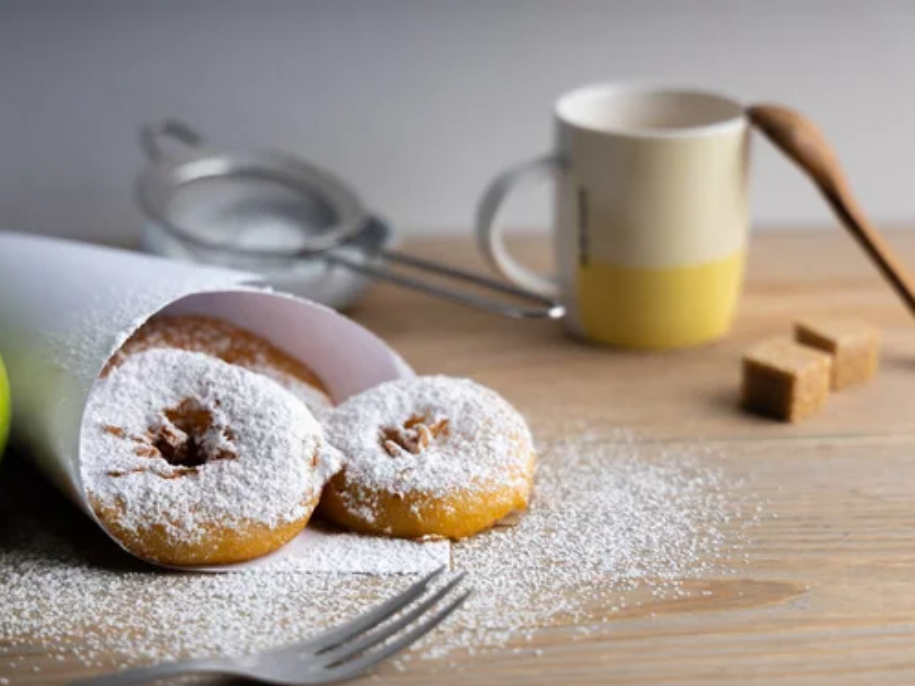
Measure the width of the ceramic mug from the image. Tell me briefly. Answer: Probably around 10.1 cm.
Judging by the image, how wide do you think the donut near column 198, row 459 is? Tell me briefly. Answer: Close to 8.1 cm.
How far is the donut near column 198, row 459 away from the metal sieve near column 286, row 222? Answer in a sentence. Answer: It's about 21.4 cm.
